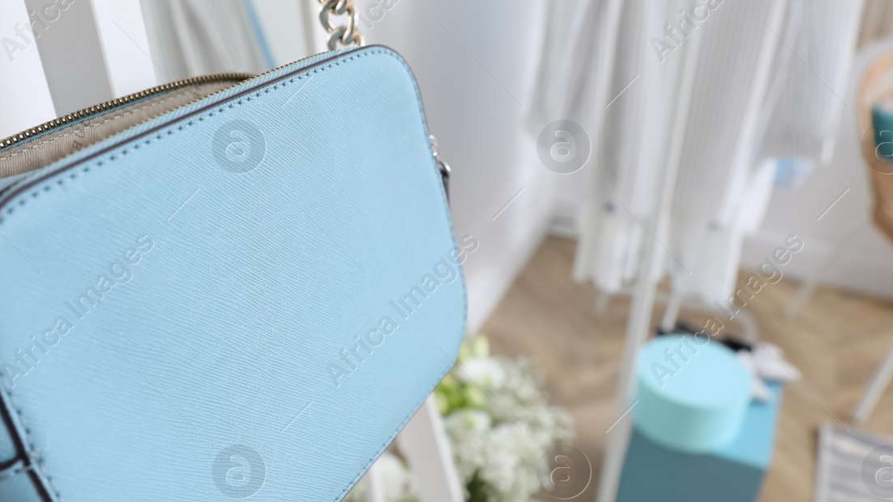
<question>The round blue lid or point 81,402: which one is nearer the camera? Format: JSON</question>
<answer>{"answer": "point 81,402"}</answer>
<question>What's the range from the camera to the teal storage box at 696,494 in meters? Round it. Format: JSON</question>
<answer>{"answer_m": 1.6}</answer>
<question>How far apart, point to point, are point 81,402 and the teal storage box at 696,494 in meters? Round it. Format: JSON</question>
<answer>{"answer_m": 1.3}</answer>
